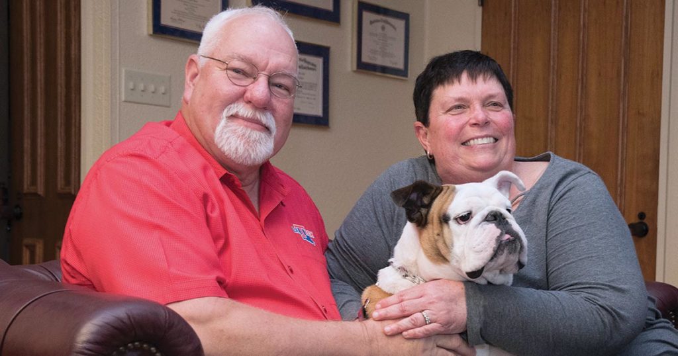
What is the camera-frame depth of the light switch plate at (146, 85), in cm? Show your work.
Opposite edges: (122, 85), (171, 91)
True span parallel to the image plane: about 21.0 cm
Span in the image = sqrt((171 - 122)^2 + (91 - 85)^2) = 49 px
Focal length: about 650 px
Distance = focal length * true span / span in the image = 650 * 21.0 / 49 = 278.6 cm
